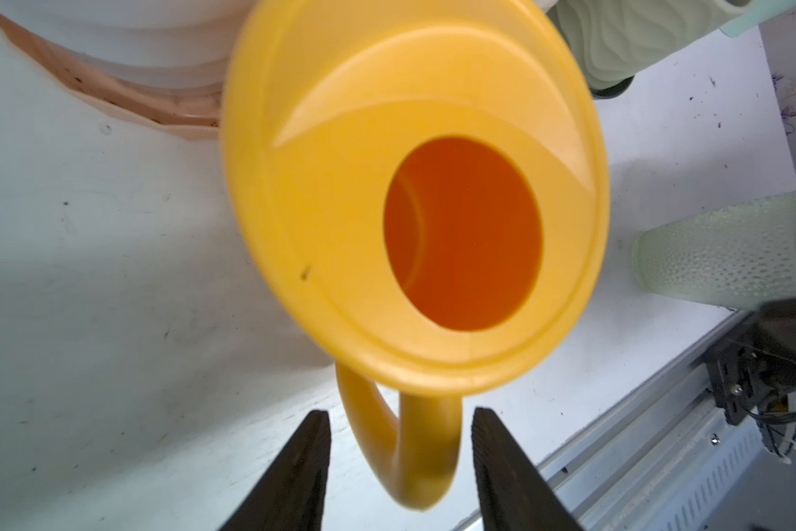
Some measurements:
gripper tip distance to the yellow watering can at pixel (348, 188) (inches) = 2.9
